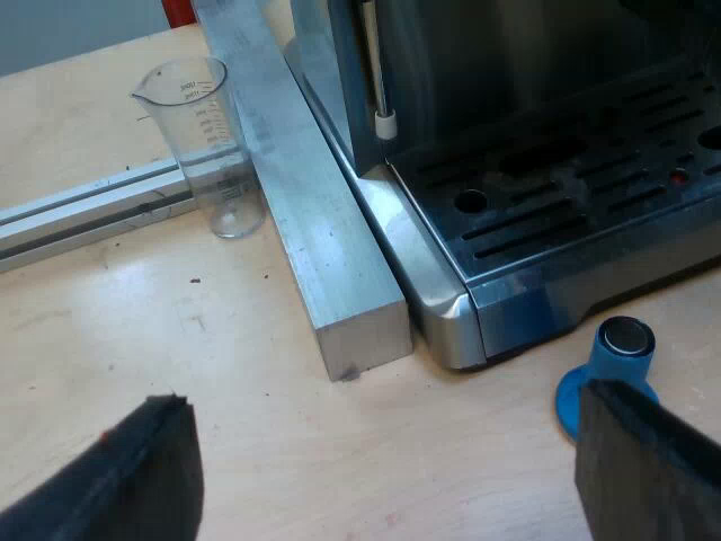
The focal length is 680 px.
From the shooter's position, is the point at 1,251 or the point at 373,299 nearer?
the point at 373,299

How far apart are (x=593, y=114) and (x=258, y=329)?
9.70 inches

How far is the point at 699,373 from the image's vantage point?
0.36 metres

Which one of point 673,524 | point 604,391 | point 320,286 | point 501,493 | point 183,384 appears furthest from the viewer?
point 183,384

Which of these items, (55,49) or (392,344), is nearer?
(392,344)

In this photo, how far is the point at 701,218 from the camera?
14.36 inches

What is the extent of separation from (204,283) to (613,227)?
0.838 feet

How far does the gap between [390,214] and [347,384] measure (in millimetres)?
101

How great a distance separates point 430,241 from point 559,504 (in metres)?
0.15

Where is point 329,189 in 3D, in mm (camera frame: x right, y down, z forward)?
(-25, -60, 419)

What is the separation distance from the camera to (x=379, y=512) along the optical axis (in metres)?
0.34

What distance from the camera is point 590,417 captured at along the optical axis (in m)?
0.11

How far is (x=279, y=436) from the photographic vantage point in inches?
14.58

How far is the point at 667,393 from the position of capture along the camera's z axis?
357mm

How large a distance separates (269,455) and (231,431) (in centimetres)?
2.8

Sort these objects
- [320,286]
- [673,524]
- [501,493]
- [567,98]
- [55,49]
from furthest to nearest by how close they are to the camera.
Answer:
[55,49] > [567,98] > [320,286] > [501,493] > [673,524]

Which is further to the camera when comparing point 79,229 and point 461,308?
point 79,229

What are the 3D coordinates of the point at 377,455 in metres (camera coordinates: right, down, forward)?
(0.004, 0.087, 0.355)

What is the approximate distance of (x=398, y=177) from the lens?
0.41 metres

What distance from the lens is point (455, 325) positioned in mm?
348

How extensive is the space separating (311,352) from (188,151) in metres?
0.14

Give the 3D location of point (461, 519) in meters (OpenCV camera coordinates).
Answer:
(0.044, 0.111, 0.329)

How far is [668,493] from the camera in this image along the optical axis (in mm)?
89
